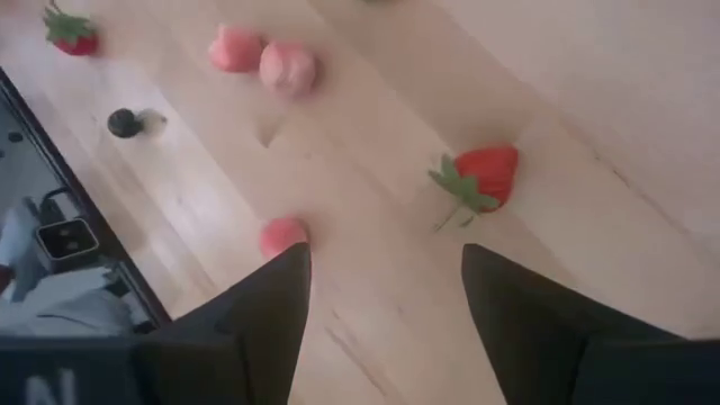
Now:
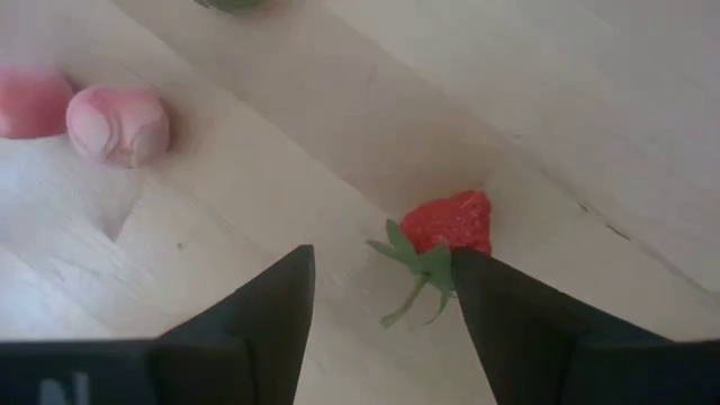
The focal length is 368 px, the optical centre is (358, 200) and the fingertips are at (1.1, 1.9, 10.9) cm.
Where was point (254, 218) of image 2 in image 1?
[359, 143]
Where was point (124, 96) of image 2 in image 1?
[293, 47]
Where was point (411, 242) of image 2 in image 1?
[458, 174]
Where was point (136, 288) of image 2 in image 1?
[274, 182]
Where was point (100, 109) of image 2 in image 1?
[279, 55]
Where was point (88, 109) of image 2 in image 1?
[273, 54]
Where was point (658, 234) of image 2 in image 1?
[654, 183]
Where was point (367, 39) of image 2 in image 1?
[458, 27]
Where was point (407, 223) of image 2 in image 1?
[458, 161]
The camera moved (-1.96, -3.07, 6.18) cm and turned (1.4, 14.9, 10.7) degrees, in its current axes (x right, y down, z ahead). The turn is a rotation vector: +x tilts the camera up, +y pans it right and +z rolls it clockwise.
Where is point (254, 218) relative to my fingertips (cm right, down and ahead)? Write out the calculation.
Match in image 1: (359, 143)
Lens distortion: small
Without the rotation = (359, 143) rotated by (-1.4, -14.9, -10.7) degrees = (252, 160)
Shift in y = 160 − 218 = -58 px
Pixels from centre = 160 − 200 = -40 px
Depth = (focal length × move down − pixels from centre × move ahead) / shift = (368 × (-3.07) − (-40) × 6.18) / (-58) = (-1129.76 − (-247.2)) / (-58) = -882.56 / (-58) = 15.2 cm
Right of the camera = (x − centre x) × depth / focal length = (254 − 358) × 15.2 / 368 = -4.3 cm
Down from the camera = (y − centre y) × depth / focal length = (218 − 200) × 15.2 / 368 = 0.7 cm
Offset = (right, down, depth) − fingertips = (-4.3, 0.7, 15.2) − (1.1, 1.9, 10.9) = (-5.4, -1.2, 4.3) cm
Between the fingers? no
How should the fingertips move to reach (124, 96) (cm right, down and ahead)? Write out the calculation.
Match in image 1: (293, 47)
Lens distortion: small
Without the rotation = (293, 47) rotated by (-1.4, -14.9, -10.7) degrees = (159, 69)
Shift in x = 159 − 124 = 35 px
Pixels from centre = 159 − 358 = -199 px
Depth = (focal length × move right − pixels from centre × move ahead) / shift = (368 × (-1.96) − (-199) × 6.18) / 35 = (-721.28 − (-1229.82)) / 35 = 508.54 / 35 = 14.5 cm
Right of the camera ≈ -9.4 cm
Down from the camera ≈ -4.2 cm
Offset = (right, down, depth) − fingertips = (-9.4, -4.2, 14.5) − (1.1, 1.9, 10.9) = (-10.5, -6.1, 3.6) cm
Between the fingers? no
